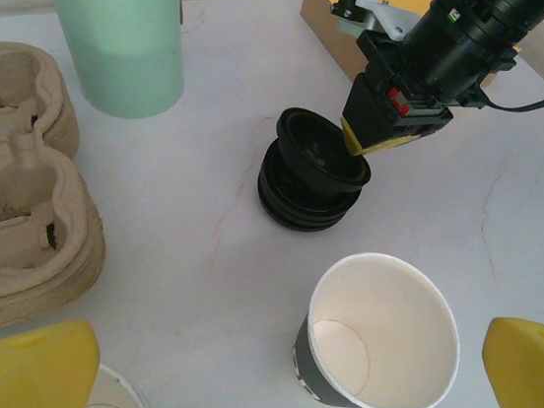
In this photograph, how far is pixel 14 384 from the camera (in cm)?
7.0

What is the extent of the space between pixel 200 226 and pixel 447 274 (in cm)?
23.6

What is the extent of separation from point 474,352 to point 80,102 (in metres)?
0.44

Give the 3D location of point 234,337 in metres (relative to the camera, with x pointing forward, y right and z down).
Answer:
(0.303, -0.029, 0.103)

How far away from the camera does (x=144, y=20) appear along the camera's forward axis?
322 millimetres

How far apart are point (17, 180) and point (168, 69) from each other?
0.18 m

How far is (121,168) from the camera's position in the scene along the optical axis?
14.45 inches

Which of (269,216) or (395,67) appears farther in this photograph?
(269,216)

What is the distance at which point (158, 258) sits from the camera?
327 mm

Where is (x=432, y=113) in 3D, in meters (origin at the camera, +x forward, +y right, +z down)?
(0.265, 0.112, -0.063)

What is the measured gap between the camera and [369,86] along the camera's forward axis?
0.934 ft

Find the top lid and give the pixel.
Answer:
[314, 148]

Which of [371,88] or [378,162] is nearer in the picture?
[371,88]

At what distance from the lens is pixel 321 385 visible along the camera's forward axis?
0.23m

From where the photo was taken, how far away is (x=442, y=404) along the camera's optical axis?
0.30m

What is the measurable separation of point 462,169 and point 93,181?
39.3 centimetres

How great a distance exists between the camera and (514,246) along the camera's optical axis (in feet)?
1.29

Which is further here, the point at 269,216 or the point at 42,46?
the point at 42,46
